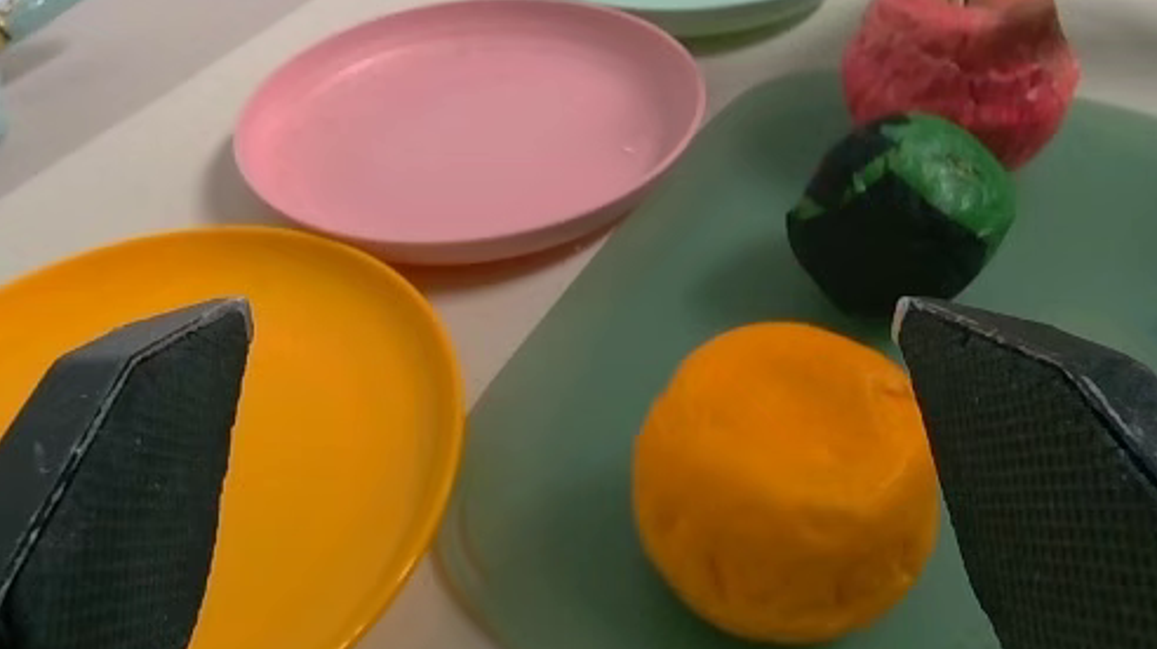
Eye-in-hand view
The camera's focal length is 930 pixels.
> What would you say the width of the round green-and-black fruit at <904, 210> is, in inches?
2.4 inches.
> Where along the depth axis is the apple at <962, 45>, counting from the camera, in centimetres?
29.4 centimetres.
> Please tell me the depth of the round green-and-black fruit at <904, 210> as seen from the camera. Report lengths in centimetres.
25.3 centimetres.
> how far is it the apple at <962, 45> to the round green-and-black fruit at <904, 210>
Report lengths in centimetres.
7.8 centimetres.
